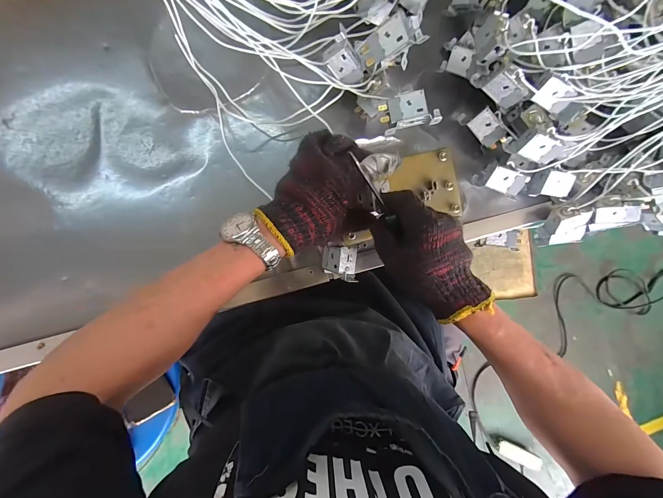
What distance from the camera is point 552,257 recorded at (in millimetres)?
1264

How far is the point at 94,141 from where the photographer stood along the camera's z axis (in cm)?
37.2

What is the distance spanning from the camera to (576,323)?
1.204m

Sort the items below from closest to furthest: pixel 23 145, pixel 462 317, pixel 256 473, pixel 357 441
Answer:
pixel 256 473
pixel 357 441
pixel 462 317
pixel 23 145

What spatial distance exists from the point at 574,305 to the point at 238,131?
1.408 metres

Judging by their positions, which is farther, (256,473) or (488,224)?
(488,224)

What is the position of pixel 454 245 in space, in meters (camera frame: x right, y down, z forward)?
(0.118, -0.003, 0.288)

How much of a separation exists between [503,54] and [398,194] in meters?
0.226

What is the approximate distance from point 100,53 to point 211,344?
387mm

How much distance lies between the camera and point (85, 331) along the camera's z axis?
0.238m

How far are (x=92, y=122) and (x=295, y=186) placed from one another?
0.278m

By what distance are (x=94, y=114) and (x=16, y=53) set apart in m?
0.104

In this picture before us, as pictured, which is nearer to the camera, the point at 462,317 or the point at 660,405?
the point at 462,317

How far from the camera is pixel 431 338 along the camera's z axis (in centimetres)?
47.1

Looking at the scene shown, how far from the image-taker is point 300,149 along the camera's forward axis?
1.111 ft

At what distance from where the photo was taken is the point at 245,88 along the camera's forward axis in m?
0.392

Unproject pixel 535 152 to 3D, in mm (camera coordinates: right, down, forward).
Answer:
(255, -120, 378)

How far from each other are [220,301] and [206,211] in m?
0.138

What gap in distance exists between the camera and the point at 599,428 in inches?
10.24

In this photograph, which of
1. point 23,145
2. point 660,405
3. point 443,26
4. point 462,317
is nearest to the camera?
point 462,317

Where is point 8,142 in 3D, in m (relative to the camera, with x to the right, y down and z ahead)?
(-0.386, -0.127, 0.362)

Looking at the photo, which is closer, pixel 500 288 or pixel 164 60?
pixel 164 60

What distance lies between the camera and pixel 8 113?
35.8 centimetres
